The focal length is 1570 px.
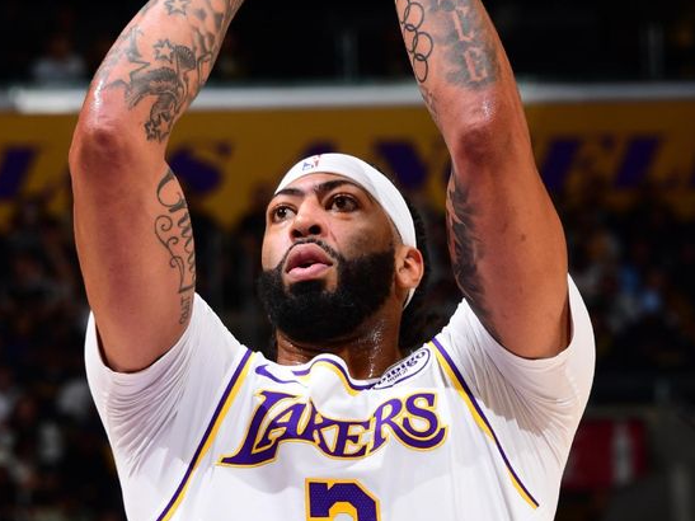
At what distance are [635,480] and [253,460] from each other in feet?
26.0

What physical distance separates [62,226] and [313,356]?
35.2ft

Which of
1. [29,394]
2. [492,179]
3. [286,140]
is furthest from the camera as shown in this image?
[286,140]

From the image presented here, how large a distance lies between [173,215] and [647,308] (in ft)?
34.6

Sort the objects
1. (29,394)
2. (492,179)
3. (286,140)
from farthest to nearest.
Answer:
(286,140) → (29,394) → (492,179)

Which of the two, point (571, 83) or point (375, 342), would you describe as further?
point (571, 83)

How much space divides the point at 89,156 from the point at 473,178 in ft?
2.16

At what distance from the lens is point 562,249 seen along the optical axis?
277cm

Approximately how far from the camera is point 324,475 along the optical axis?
2795mm

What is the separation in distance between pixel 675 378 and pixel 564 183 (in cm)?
333

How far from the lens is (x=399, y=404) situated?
2920 millimetres

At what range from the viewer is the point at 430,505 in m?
2.79

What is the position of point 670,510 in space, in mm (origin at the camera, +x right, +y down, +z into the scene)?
(2146, 1660, 10478)

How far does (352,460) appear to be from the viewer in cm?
281

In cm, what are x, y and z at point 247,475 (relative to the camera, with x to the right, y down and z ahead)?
(-18, 39, 282)

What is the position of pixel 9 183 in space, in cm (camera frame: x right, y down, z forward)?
(-313, -71, 1454)

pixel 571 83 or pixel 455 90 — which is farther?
pixel 571 83

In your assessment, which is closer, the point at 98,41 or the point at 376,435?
the point at 376,435

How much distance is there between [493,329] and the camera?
2.83 metres

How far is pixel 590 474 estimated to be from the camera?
10.7 metres

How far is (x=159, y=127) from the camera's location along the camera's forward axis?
271 cm

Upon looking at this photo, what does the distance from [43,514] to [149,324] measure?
8.20 m

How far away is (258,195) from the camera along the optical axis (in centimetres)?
1353
